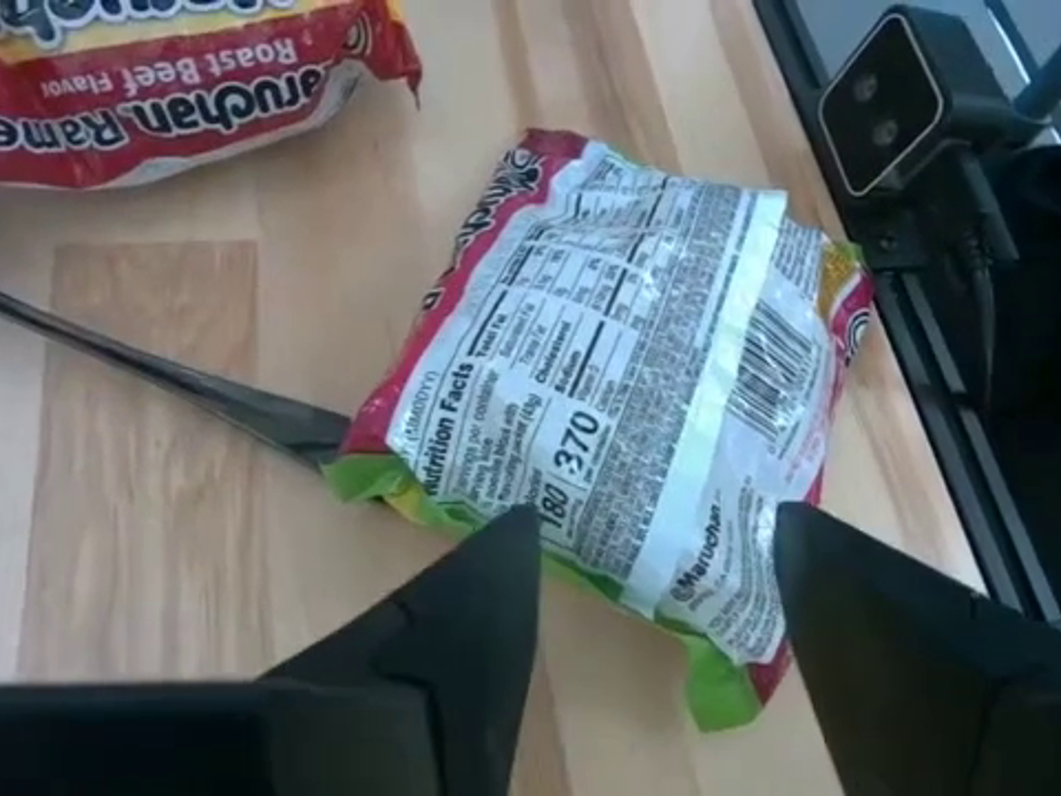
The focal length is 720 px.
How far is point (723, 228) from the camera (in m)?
0.177
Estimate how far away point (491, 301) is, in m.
0.153
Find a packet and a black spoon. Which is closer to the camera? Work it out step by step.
Packet: at (611, 385), depth ~ 14.7 cm
Black spoon: at (292, 423), depth ~ 17.1 cm
Depths: 14.7 < 17.1
Closer: packet
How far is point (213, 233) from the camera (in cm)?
18.8
